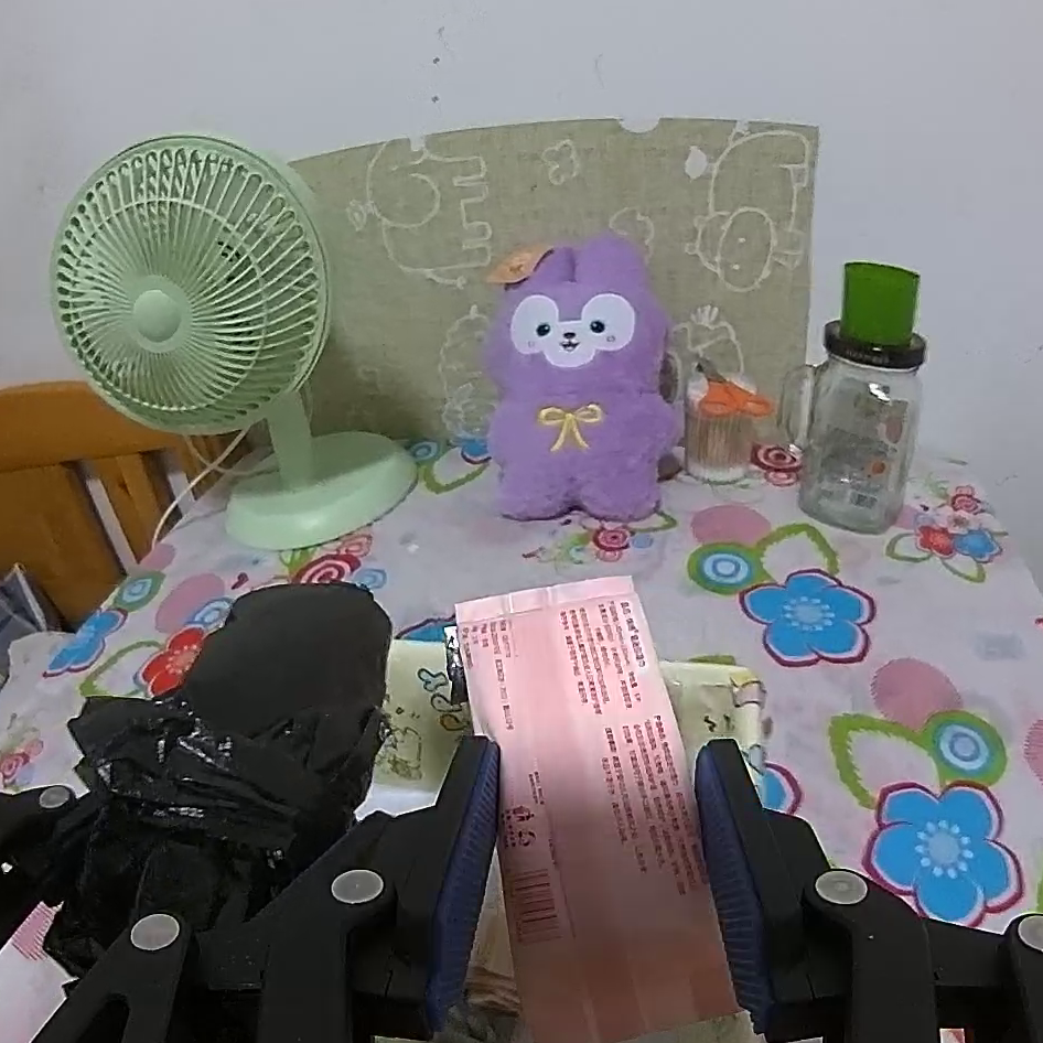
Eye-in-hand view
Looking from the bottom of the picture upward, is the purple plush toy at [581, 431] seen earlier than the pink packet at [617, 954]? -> no
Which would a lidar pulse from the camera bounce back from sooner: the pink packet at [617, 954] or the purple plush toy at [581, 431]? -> the pink packet
